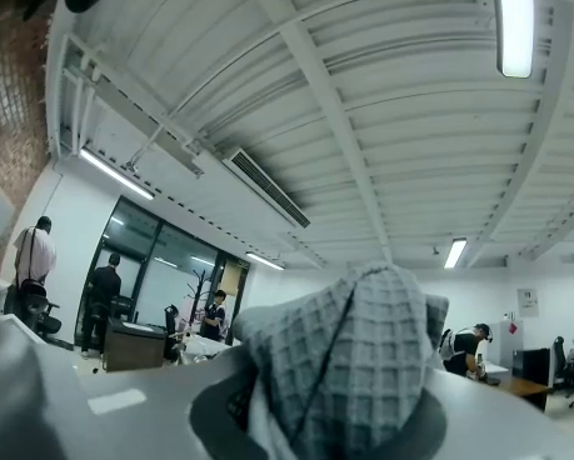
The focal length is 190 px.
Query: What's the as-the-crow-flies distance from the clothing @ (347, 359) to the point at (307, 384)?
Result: ~2.0 centimeters
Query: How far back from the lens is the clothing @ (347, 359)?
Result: ~5.9 centimeters
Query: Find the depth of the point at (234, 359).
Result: ~7.5 centimeters
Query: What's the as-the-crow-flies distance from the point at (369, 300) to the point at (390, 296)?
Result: ~1.0 centimeters
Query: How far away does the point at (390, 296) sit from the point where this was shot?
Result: ~6.8 centimeters
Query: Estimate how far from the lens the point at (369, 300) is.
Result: ~6.7 centimeters
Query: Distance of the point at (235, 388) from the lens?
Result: ~6.6 centimeters
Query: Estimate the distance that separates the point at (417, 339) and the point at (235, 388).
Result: ~7.9 centimeters
